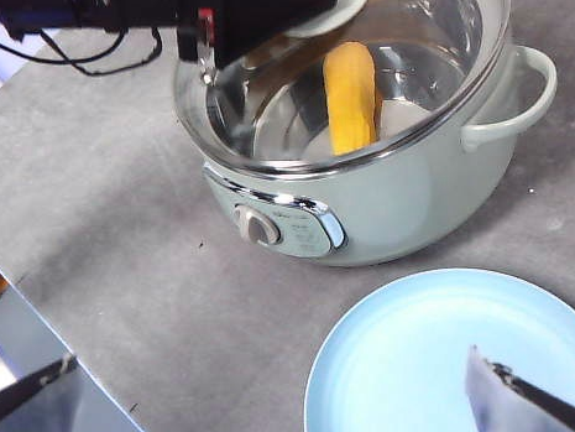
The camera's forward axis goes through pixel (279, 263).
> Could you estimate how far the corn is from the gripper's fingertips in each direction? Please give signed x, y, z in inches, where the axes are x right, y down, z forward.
(2.3, -6.1, 12.1)
